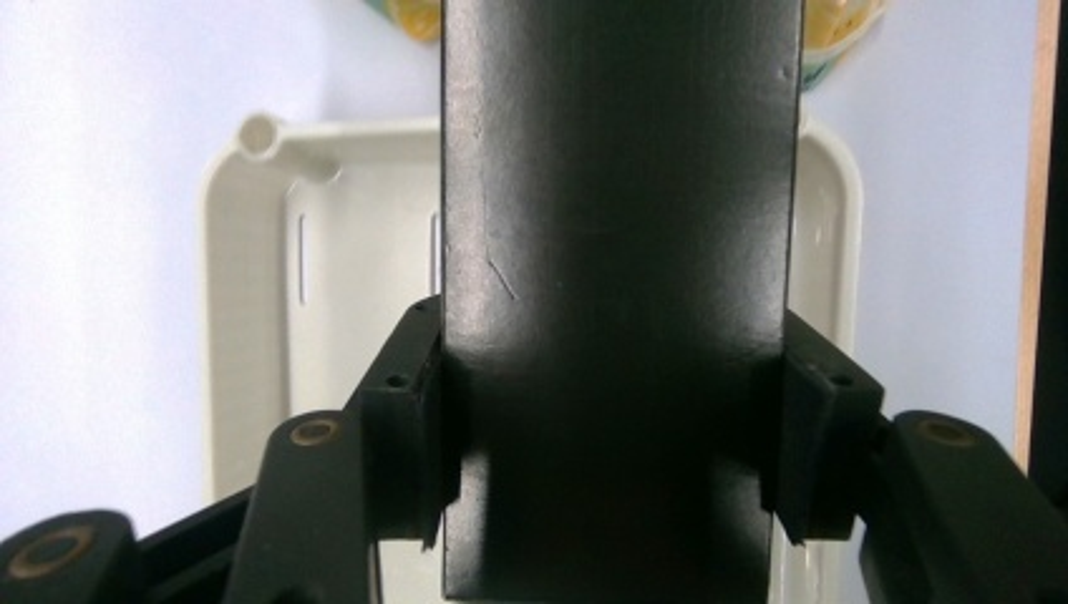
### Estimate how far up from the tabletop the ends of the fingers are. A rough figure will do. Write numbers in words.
ninety millimetres

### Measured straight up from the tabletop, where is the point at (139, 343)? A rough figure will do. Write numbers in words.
zero millimetres

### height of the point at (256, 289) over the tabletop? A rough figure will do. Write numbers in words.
sixteen millimetres

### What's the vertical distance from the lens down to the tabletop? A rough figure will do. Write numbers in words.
two hundred three millimetres

